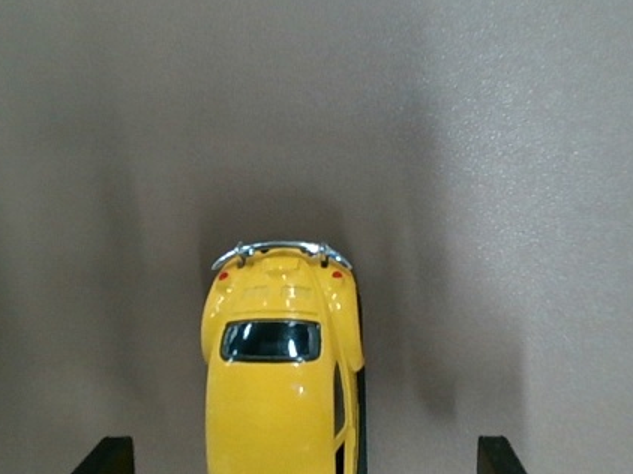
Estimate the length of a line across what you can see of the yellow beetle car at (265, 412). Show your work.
Physical size ≈ 4.4 cm
Endpoints: (205, 415), (363, 409)
Size in the image = √((363 − 205)² + (415 − 409)²) = 158 px
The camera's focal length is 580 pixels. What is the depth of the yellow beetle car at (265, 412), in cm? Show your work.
Depth = focal length × physical size / size in the image = 580 × 4.4 / 158 = 16.2 cm
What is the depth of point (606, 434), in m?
0.181
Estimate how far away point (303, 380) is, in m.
0.150
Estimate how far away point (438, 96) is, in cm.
17.1
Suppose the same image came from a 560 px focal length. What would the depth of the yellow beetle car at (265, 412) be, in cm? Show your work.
Depth = focal length × physical size / size in the image = 560 × 4.4 / 158 = 15.6 cm
